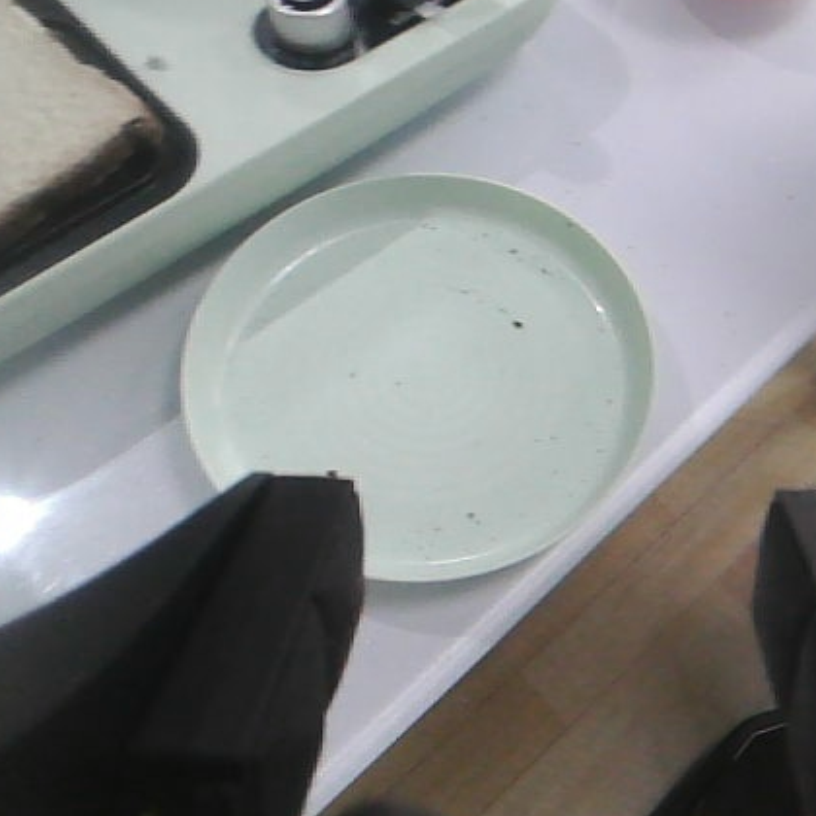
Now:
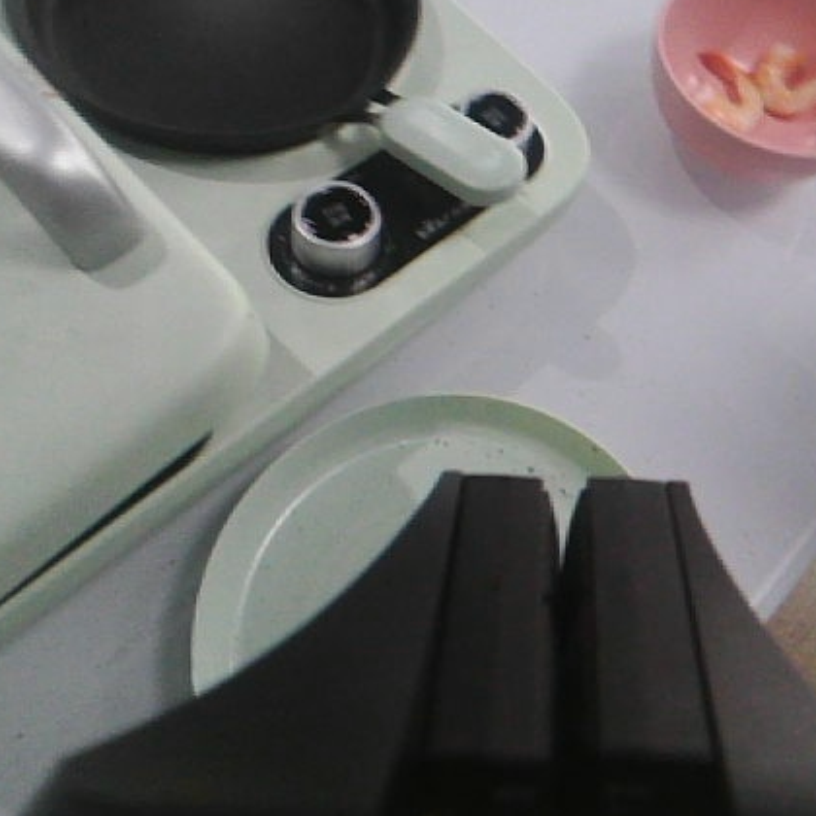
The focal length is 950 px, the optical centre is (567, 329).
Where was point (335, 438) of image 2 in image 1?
[318, 215]
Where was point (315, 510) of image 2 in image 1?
[301, 281]
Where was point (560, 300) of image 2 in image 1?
[552, 115]
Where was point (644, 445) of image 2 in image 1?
[630, 237]
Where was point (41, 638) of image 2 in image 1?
[47, 381]
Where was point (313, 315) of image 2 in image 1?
[289, 85]
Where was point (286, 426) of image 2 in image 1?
[266, 192]
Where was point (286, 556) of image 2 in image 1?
[271, 318]
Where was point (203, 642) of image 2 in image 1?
[184, 374]
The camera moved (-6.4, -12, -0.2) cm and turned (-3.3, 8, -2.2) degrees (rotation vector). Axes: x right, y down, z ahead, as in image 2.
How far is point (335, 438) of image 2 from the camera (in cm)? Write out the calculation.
Same point in image 1: (318, 215)
Lens distortion: small
Corrected for the turn = (318, 215) rotated by (3.3, -8, 2.2) degrees = (173, 139)
Disparity in y = 139 − 438 = -299 px
Pixels from centre = 139 − 329 = -190 px
Depth = (focal length × move down − pixels from centre × move ahead) ÷ disparity = (950 × (-12) − (-190) × (-0.2)) ÷ (-299) = (-11400 − 38) ÷ (-299) = -11438 ÷ (-299) = 38.3 cm
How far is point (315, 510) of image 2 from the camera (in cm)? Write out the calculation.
Same point in image 1: (301, 281)
Lens distortion: small
Corrected for the turn = (301, 281) rotated by (3.3, -8, 2.2) degrees = (153, 209)
Disparity in y = 209 − 510 = -301 px
Pixels from centre = 209 − 329 = -120 px
Depth = (focal length × move down − pixels from centre × move ahead) ÷ disparity = (950 × (-12) − (-120) × (-0.2)) ÷ (-301) = (-11400 − 24) ÷ (-301) = -11424 ÷ (-301) = 38.0 cm
